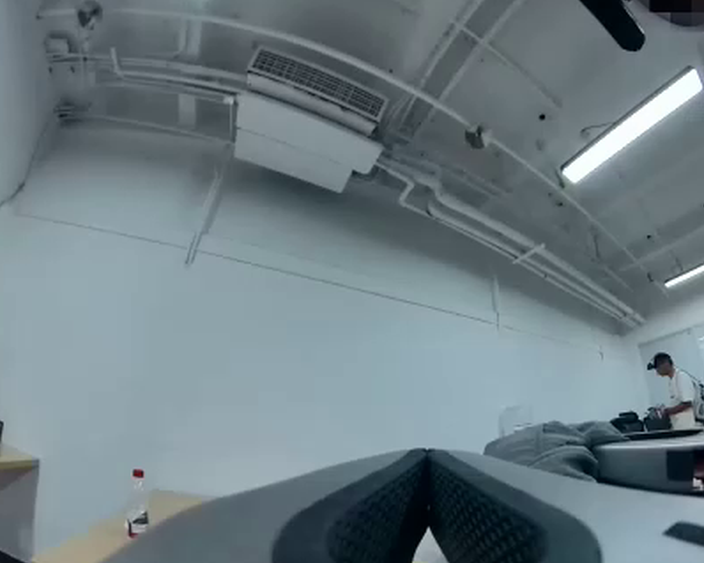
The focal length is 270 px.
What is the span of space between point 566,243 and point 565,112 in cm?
166.4

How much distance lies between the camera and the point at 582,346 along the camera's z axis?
2.779 m

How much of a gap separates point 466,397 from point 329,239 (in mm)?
1694

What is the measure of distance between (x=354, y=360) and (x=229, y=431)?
88.4cm

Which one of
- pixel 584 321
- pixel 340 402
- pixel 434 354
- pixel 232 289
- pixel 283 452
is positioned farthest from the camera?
pixel 584 321

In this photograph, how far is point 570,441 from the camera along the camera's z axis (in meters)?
0.116

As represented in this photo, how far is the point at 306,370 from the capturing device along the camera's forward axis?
1.658 metres

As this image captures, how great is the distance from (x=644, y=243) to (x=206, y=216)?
5.819 meters

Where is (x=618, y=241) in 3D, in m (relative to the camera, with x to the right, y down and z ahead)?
(2.958, -0.589, 2.108)

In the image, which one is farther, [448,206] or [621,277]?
[621,277]

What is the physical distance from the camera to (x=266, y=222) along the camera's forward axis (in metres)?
2.089

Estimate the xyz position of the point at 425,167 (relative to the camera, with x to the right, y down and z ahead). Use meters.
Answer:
(0.548, -0.931, 2.044)

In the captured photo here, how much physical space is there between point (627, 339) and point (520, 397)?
3.922m

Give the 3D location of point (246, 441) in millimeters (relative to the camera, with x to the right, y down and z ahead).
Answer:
(-635, 866, 1365)

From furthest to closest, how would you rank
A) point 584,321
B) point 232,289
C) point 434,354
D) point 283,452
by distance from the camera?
point 584,321 > point 434,354 > point 232,289 > point 283,452

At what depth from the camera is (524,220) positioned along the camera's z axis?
8.378 feet

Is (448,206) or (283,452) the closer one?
(283,452)

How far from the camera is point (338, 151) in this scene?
6.185 feet

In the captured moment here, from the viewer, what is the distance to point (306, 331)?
5.839 feet

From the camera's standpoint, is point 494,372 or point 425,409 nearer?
point 425,409

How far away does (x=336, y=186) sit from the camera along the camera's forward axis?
214.9cm

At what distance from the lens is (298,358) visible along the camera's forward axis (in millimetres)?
1679

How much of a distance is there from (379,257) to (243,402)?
147.5 cm
